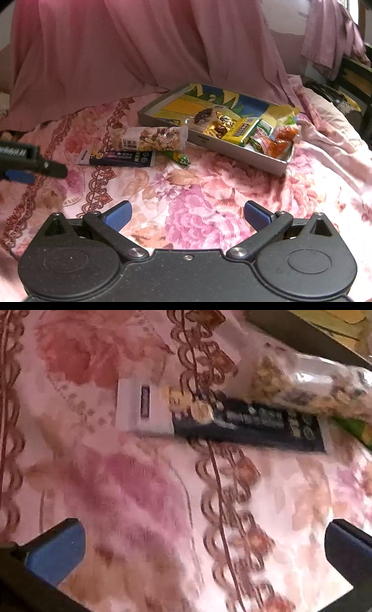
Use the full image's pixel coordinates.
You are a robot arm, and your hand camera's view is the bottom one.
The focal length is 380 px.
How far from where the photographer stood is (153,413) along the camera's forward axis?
0.859 ft

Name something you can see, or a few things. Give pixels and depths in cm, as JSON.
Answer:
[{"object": "dark flat packet", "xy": [228, 417], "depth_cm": 27.6}]

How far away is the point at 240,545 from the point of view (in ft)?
0.799

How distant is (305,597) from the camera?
0.768ft

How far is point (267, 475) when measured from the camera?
0.904 ft

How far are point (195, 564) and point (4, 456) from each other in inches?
5.35

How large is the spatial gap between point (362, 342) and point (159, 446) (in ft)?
0.870

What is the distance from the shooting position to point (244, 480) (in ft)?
0.871

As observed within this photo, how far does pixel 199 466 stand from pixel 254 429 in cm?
5.7

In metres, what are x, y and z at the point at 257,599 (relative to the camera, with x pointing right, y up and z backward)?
(0.044, -0.088, -0.222)

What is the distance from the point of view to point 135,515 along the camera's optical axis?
0.685 feet

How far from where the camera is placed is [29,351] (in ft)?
0.839

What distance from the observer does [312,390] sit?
0.266 meters

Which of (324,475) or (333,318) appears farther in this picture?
(333,318)

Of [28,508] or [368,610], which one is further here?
[28,508]

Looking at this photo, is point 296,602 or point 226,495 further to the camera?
point 226,495

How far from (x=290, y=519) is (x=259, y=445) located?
6.2 centimetres

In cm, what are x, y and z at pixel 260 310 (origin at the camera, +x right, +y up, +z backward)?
(7.0, 14.4, -33.7)
